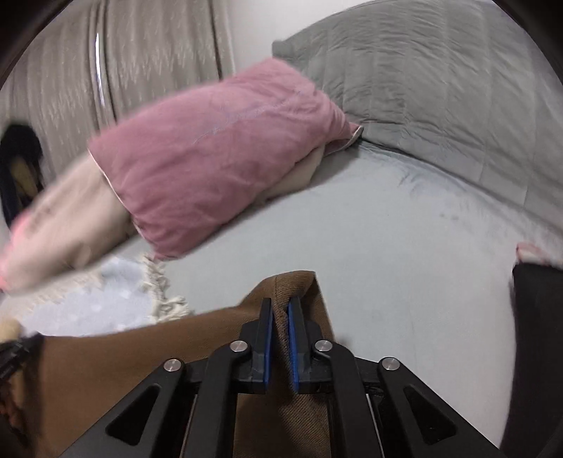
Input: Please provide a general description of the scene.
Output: The scene shows a bed with a pale sheet, a pink pillow and a grey padded headboard, with grey curtains in the background. In the foreground, dark gripper fingers are positioned at a raised fold of brown fabric.
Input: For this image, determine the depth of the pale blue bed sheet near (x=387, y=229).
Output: Roughly 29.9 centimeters.
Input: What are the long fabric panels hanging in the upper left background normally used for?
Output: They are normally used to cover a window in order to block light and provide privacy.
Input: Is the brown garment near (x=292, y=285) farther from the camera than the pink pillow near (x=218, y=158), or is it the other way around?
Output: That would be the pink pillow.
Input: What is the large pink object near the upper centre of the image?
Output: A pillow
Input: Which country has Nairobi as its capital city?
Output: Kenya
